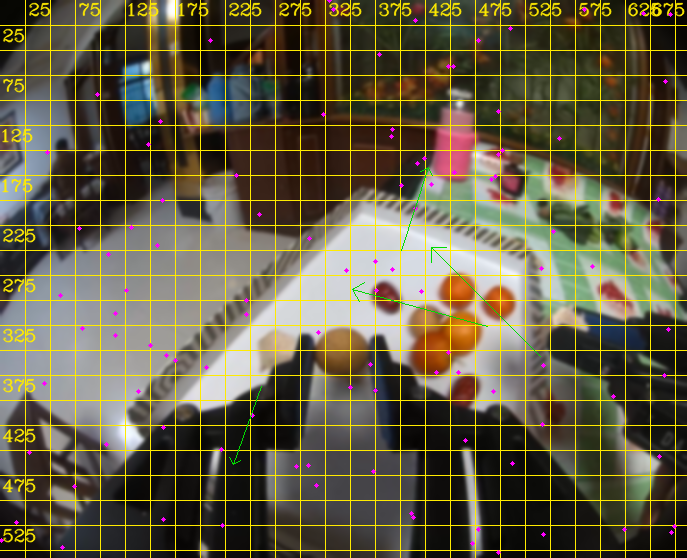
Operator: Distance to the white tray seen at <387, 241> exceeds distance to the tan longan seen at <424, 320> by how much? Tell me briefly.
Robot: Roughly 10.5 centimetres farther from the camera.
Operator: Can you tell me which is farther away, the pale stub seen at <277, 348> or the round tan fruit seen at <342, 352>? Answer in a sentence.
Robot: The pale stub is the more distant one.
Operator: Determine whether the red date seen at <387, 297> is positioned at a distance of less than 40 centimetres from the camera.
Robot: Yes
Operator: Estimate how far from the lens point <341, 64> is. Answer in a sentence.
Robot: Point <341, 64> sits about 105.5 centimetres away.
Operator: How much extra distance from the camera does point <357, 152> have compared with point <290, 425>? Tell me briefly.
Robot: Something like 122.6 centimetres.
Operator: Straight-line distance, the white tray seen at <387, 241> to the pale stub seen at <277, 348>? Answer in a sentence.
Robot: I get 17.8 centimetres.
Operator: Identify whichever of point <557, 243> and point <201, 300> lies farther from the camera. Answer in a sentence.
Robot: Point <201, 300> lies farther out.
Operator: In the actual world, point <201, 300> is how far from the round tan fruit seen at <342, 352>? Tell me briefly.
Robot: roughly 138.7 centimetres
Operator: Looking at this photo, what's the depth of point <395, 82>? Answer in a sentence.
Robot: Its depth is about 102.4 centimetres.
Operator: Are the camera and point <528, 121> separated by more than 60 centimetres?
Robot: Yes
